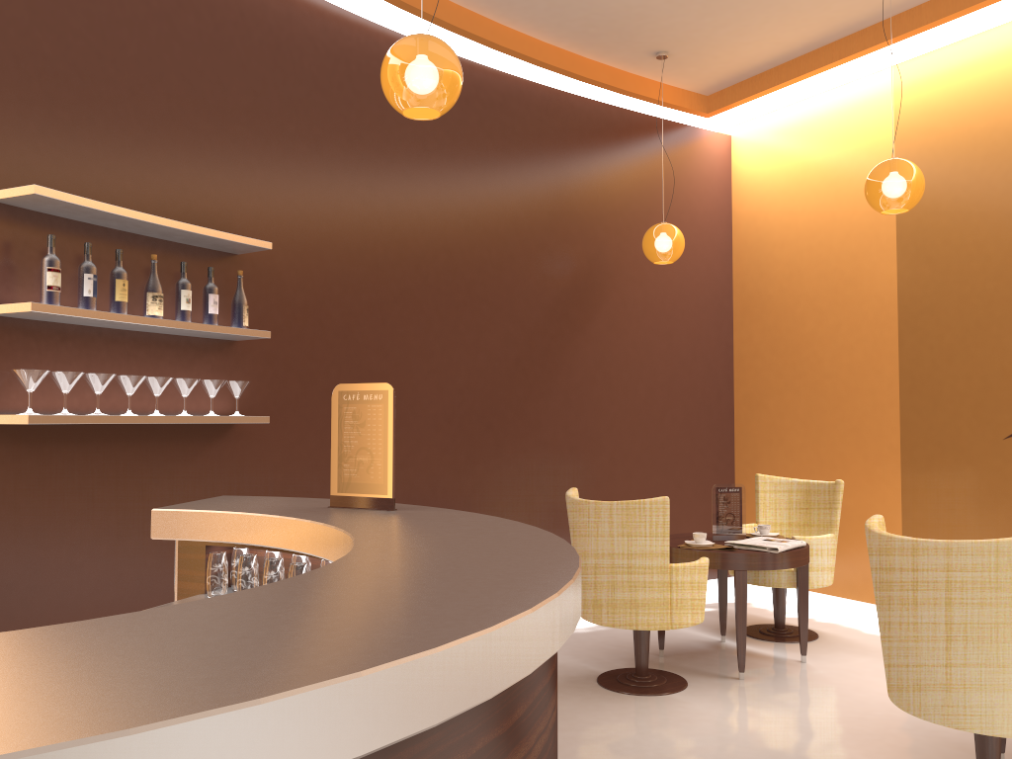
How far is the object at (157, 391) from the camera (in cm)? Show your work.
Edges: (159, 376), (158, 416)
True size ~ 17.9 cm
Size in pixels = sqrt((159 - 158)**2 + (416 - 376)**2) = 40 px
Focal length ~ 880 px
Distance from the camera = focal length * true size / size in pixels = 880 * 17.9 / 40 = 393.8 cm
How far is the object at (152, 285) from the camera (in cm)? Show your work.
Edges: (154, 253), (153, 317)
True size ~ 28.8 cm
Size in pixels = sqrt((154 - 153)**2 + (317 - 253)**2) = 64 px
Distance from the camera = focal length * true size / size in pixels = 880 * 28.8 / 64 = 396.0 cm
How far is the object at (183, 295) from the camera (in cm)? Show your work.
Edges: (184, 261), (184, 321)
True size ~ 28.1 cm
Size in pixels = 321 - 261 = 60 px
Distance from the camera = focal length * true size / size in pixels = 880 * 28.1 / 60 = 412.1 cm
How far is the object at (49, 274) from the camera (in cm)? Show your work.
Edges: (52, 235), (50, 304)
True size ~ 27.6 cm
Size in pixels = sqrt((52 - 50)**2 + (304 - 235)**2) = 69 px
Distance from the camera = focal length * true size / size in pixels = 880 * 27.6 / 69 = 352.0 cm
